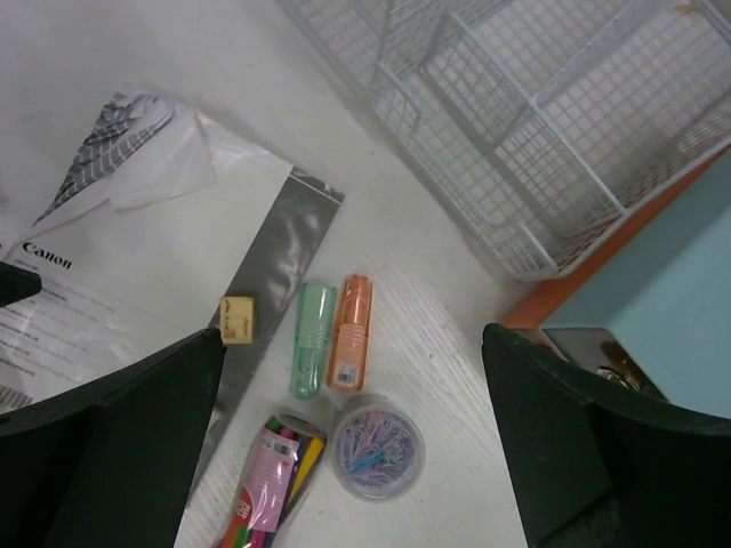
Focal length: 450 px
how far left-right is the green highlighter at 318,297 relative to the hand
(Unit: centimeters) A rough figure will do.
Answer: Left by 3 centimeters
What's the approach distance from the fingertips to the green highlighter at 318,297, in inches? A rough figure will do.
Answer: 5 inches
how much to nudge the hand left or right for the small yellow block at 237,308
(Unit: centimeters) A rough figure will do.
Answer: Left by 9 centimeters
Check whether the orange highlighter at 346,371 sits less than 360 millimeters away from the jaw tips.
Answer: Yes
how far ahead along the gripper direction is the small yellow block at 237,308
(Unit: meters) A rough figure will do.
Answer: 0.10 meters
